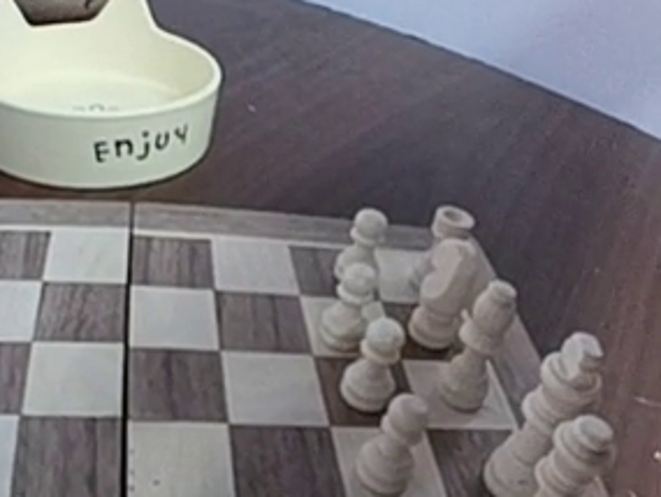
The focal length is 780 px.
Question: depth of point <659, 191> relative to point <80, 435>, how much more
(in inches)
Answer: 12

Question: Let me check the distance from point <594, 465> to point <80, 435>. (in inches)
Answer: 5

Question: How much is the distance from point <509, 121> to point <186, 142>, in inches?
Answer: 10

Question: Tell me if point <411, 128> is nearer to the camera than 40 inches.
Answer: Yep.

